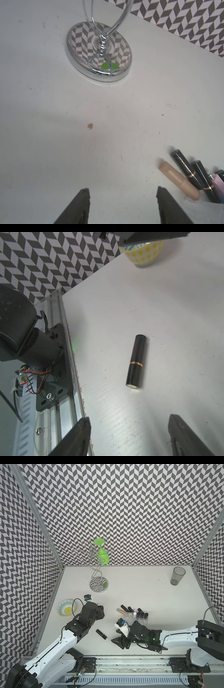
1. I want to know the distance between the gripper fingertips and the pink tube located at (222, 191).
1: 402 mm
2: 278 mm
2
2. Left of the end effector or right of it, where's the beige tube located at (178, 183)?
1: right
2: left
1
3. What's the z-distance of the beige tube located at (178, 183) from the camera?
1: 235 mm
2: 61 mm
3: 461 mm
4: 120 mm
1
